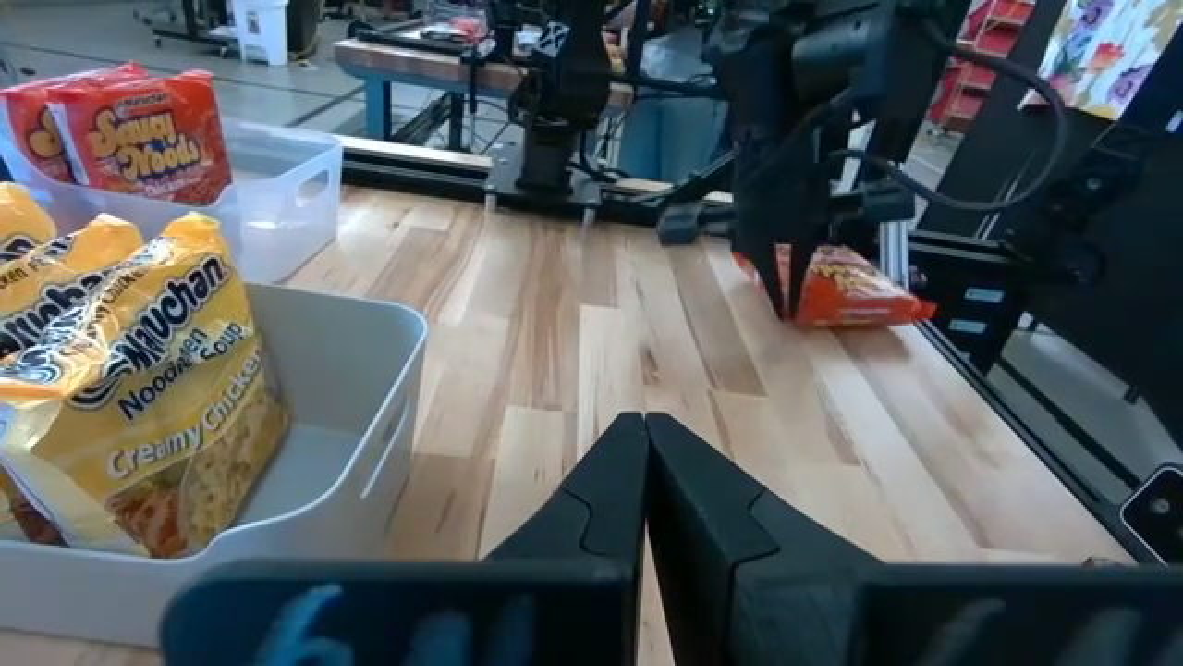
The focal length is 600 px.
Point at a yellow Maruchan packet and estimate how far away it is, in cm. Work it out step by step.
Location: (141, 396)
Edges: (35, 508), (254, 329)
Apparent span = √((254 − 35)² + (508 − 329)²) = 283 px
True span ≈ 10.5 cm
Depth = focal length × true span / apparent span = 600 × 10.5 / 283 = 22.3 cm
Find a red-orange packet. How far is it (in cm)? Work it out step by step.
Location: (141, 126)
Edges: (68, 154), (220, 135)
Apparent span = √((220 − 68)² + (154 − 135)²) = 153 px
True span ≈ 11.3 cm
Depth = focal length × true span / apparent span = 600 × 11.3 / 153 = 44.3 cm
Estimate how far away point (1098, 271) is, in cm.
70.4
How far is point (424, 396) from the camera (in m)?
0.36
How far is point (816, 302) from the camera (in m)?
0.52
